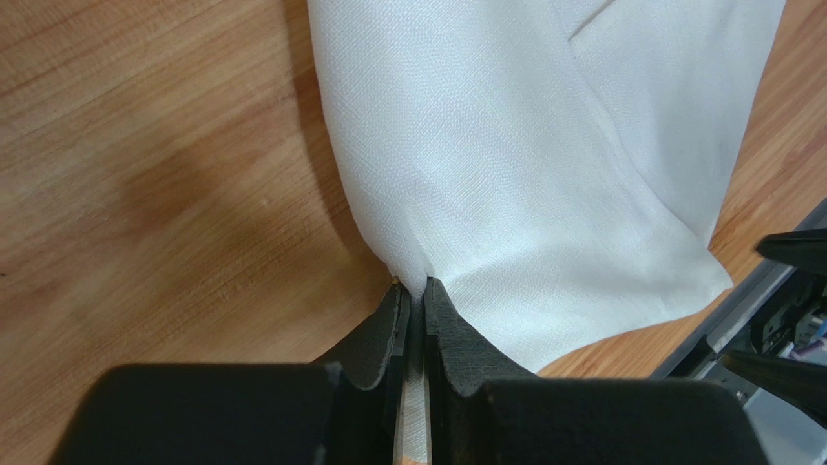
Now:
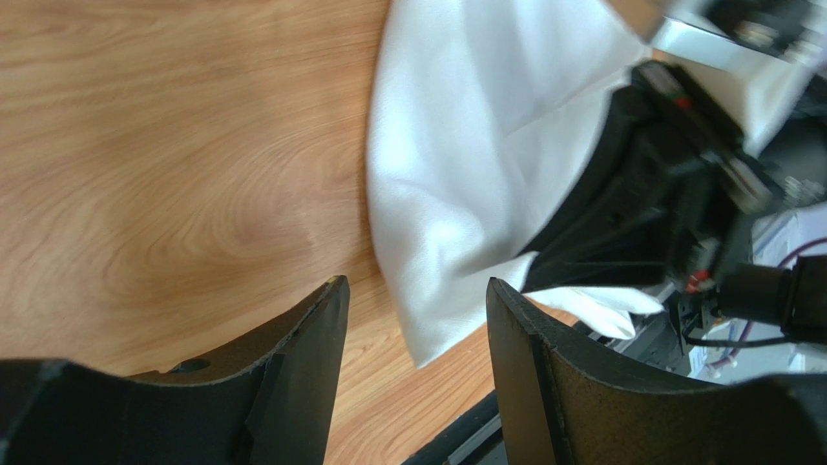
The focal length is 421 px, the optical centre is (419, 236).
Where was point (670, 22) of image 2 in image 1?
out of view
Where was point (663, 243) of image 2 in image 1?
out of view
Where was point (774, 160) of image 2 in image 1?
out of view
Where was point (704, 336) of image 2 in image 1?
[794, 340]
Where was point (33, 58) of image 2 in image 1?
out of view
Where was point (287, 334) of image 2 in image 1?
on the gripper
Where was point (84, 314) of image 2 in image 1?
out of view
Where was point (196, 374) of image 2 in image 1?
on the gripper
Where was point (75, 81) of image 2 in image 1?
out of view
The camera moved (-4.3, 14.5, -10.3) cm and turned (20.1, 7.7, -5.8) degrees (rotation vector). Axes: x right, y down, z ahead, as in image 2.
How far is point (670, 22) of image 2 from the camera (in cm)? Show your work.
Match in image 1: out of view, so can't triangulate
Depth ≈ 11.8 cm
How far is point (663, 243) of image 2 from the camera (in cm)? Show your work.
Match in image 1: out of view, so can't triangulate
Depth ≈ 19.6 cm
